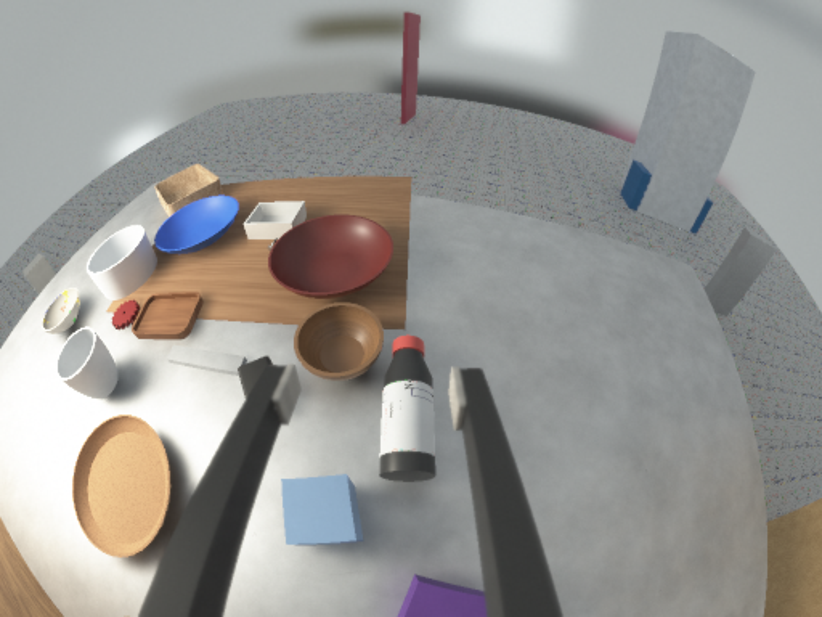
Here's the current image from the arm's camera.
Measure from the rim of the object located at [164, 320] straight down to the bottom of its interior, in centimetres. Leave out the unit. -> 0.8
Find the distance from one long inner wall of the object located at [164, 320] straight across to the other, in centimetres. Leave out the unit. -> 6.3
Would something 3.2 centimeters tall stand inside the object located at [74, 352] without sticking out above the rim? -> Yes.
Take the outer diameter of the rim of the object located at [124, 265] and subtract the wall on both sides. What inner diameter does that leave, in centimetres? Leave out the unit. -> 11.2
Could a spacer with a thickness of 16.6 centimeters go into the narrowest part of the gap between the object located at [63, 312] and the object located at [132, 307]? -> No.
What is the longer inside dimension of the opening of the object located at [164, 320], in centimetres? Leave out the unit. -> 9.3
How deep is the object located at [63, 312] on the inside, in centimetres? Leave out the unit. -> 3.0
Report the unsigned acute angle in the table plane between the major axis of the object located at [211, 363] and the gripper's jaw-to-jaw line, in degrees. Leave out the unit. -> 4
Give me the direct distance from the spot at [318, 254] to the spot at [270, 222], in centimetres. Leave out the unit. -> 9.6
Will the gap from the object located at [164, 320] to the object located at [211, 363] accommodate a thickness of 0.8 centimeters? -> Yes.
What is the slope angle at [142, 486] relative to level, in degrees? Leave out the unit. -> 0
